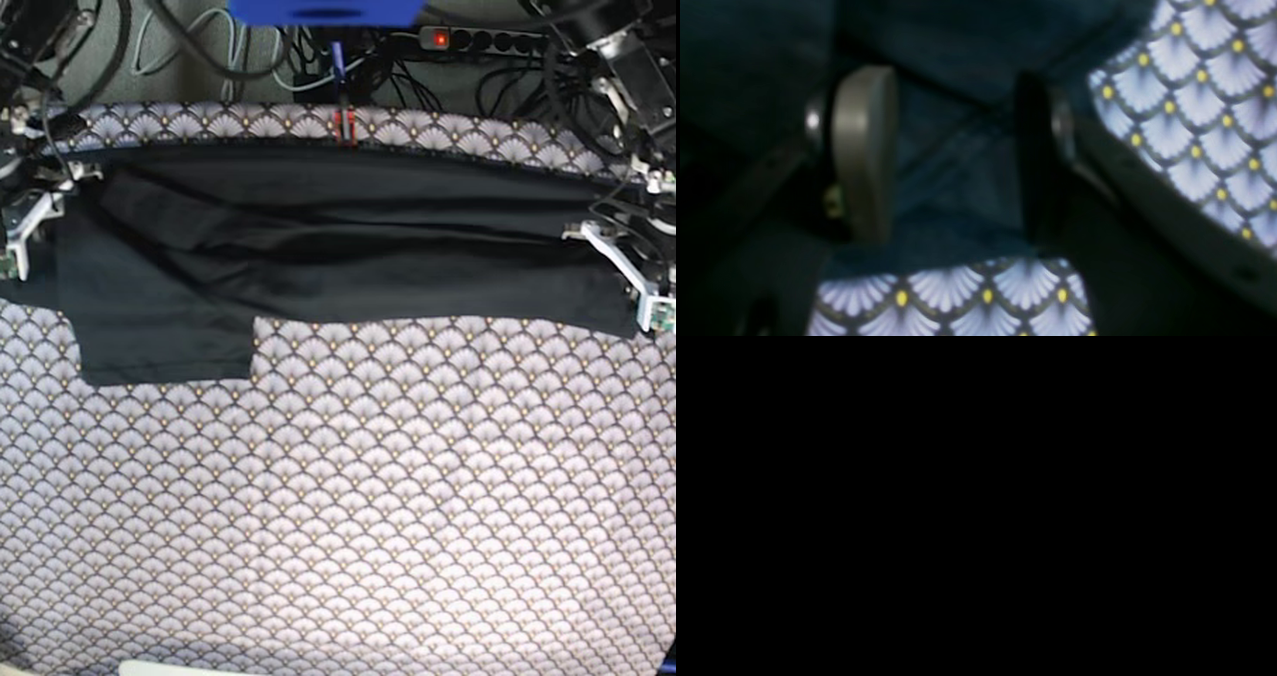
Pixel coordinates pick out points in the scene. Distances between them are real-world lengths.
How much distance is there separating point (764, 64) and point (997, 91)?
3.07 inches

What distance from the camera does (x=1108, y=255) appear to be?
0.08 m

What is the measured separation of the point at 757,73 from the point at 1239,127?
9.26 inches

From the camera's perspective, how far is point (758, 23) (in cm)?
11.0

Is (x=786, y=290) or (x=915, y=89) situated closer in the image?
(x=786, y=290)

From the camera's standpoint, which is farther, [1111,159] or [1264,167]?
[1264,167]

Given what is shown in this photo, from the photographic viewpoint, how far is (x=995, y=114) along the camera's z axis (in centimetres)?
15.9

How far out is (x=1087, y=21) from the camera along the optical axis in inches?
5.42

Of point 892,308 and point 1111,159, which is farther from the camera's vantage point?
point 892,308

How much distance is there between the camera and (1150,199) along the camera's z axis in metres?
0.07

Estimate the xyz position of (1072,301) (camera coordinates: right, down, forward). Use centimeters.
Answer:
(4.4, 6.3, 21.0)

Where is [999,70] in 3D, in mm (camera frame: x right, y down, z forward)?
(8, -35, 150)

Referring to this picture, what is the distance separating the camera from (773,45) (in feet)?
0.37

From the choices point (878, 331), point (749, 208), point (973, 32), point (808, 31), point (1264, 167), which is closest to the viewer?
point (749, 208)

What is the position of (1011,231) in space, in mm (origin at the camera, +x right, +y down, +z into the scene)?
(13, 25, 177)

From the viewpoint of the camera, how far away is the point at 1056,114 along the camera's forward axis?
88 millimetres

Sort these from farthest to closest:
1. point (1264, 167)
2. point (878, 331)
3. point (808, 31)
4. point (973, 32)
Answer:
1. point (1264, 167)
2. point (878, 331)
3. point (973, 32)
4. point (808, 31)

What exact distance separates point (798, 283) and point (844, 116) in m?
0.03

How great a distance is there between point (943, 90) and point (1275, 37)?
0.20 m

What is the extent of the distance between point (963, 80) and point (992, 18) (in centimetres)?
2.5

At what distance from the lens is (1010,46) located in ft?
0.47

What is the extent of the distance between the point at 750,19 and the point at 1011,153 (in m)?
0.10

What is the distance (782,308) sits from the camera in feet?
0.24
